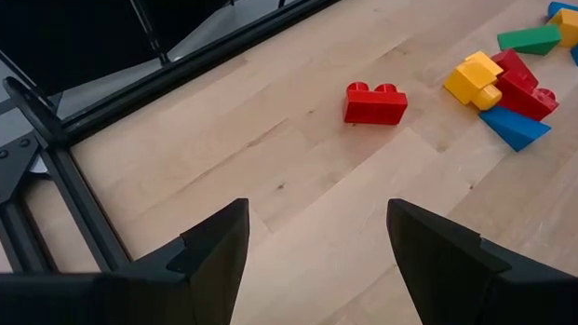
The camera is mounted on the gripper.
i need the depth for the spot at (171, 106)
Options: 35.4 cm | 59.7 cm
35.4 cm
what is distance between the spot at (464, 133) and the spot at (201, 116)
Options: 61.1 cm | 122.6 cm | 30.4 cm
30.4 cm
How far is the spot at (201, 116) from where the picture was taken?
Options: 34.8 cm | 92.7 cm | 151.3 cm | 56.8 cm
34.8 cm
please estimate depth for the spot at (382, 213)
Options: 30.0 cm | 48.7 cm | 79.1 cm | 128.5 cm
30.0 cm
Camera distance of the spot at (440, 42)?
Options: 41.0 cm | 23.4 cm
41.0 cm
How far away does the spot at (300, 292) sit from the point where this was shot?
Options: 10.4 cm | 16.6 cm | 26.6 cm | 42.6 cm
26.6 cm
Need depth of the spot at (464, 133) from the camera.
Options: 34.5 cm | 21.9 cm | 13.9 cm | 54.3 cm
34.5 cm
